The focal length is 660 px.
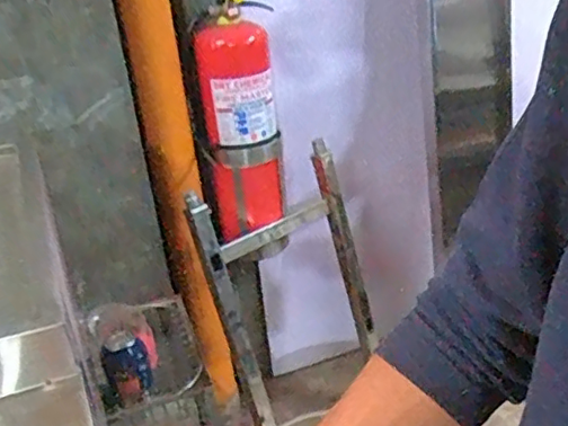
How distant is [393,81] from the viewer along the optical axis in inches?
66.13

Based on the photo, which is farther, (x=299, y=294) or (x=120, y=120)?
(x=299, y=294)

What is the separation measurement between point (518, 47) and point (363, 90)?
1.333ft

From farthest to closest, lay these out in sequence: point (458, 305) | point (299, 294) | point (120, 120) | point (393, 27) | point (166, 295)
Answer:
1. point (299, 294)
2. point (393, 27)
3. point (166, 295)
4. point (120, 120)
5. point (458, 305)

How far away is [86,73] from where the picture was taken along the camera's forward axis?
1.296 m

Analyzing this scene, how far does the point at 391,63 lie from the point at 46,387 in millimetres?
1335

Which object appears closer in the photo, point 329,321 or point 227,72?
point 227,72

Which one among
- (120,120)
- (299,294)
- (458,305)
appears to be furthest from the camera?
(299,294)

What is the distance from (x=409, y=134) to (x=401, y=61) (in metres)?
0.184

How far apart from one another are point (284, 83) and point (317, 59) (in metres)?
0.126

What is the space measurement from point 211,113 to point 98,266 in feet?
1.309

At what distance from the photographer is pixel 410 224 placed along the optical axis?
1781 millimetres

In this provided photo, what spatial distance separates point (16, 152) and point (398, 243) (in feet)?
3.712

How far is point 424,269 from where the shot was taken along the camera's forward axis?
1.822 metres

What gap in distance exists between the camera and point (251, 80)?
4.558 ft

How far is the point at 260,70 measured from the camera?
142.8 cm

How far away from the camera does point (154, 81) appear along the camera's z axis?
135.4cm

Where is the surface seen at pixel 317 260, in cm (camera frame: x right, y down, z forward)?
(9.3, 13.3, 183.1)

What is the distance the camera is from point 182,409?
1.576m

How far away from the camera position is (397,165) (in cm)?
171.8

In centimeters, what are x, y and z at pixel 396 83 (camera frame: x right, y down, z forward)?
(28.4, -32.4, 168.4)

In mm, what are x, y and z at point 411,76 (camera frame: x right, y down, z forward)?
(328, -348, 1701)

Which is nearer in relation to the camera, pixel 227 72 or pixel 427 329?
pixel 427 329
